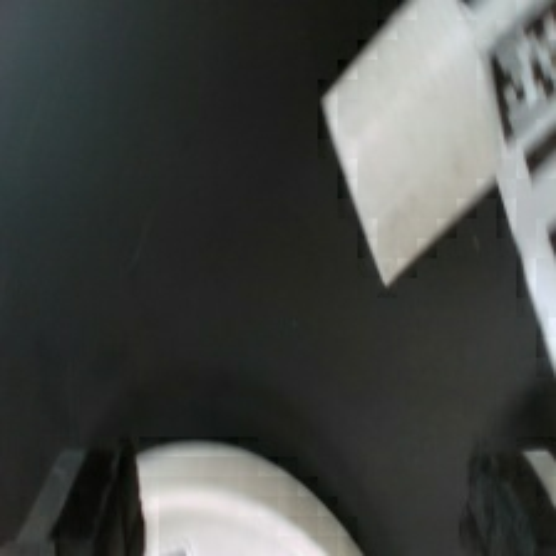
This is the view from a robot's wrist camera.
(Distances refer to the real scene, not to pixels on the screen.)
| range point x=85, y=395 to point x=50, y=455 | 27 mm |
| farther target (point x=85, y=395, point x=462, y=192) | Point x=85, y=395 |
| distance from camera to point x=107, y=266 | 172 mm |
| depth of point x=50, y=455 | 189 mm |
